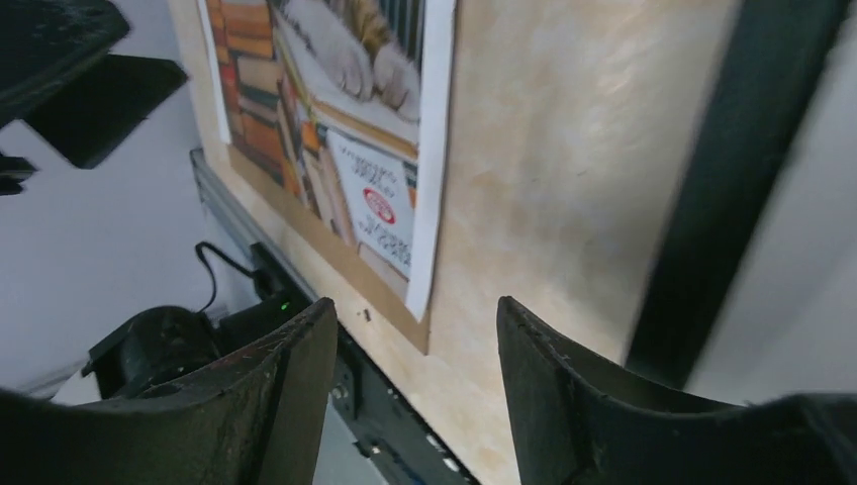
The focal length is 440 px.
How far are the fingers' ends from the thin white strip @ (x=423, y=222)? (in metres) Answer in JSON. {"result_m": 0.062}
